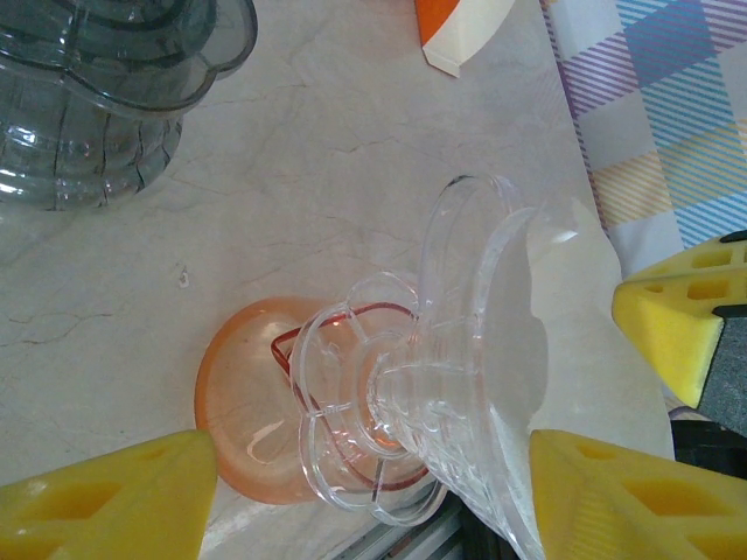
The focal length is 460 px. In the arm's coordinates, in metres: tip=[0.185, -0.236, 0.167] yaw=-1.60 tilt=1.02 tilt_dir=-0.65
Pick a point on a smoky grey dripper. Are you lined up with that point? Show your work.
Smoky grey dripper: pixel (105, 93)
Going straight down, the gripper lands at: (129, 442)
Gap right in the image ≈ -0.051 m
Gap up in the image ≈ 0.090 m
Image right, in the arm's axes = (cos(yaw), sin(yaw)) = (cos(-1.60), sin(-1.60)) = (-0.029, -1.000)
Image up, in the arm's axes = (-sin(yaw), cos(yaw)) = (1.000, -0.029)
Move = gap right * image right + gap up * image up = -0.051 * (-0.029, -1.000) + 0.090 * (1.000, -0.029) = (0.091, 0.048) m
New position = tip + move = (0.185, -0.236) + (0.091, 0.048) = (0.276, -0.188) m
Distance to move = sqrt(0.091^2 + 0.048^2) = 0.103 m
Lined up (within 0.02 m)? 0.103 >= 0.02, so no
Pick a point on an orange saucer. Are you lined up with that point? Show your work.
Orange saucer: pixel (239, 397)
Going straight down, the gripper lands at: (129, 442)
Gap right in the image ≈ 0.048 m
Gap up in the image ≈ 0.020 m
Image right, in the arm's axes = (cos(yaw), sin(yaw)) = (cos(-1.60), sin(-1.60)) = (-0.029, -1.000)
Image up, in the arm's axes = (-sin(yaw), cos(yaw)) = (1.000, -0.029)
Move = gap right * image right + gap up * image up = 0.048 * (-0.029, -1.000) + 0.020 * (1.000, -0.029) = (0.019, -0.049) m
New position = tip + move = (0.185, -0.236) + (0.019, -0.049) = (0.204, -0.285) m
Distance to move = sqrt(0.019^2 + (-0.049)^2) = 0.053 m
Lined up (within 0.02 m)? 0.053 >= 0.02, so no
